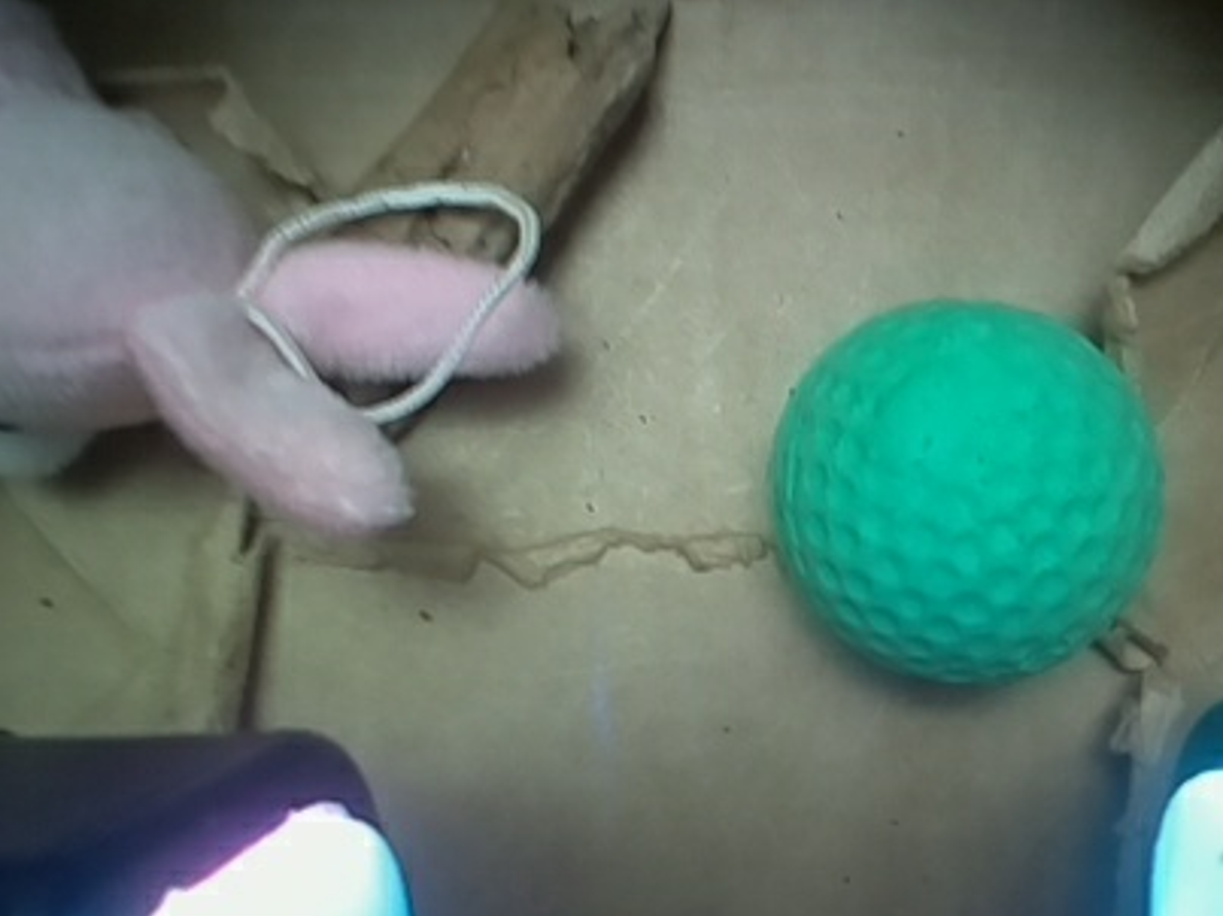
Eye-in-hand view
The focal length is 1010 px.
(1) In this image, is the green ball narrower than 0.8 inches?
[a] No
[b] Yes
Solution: [a] No
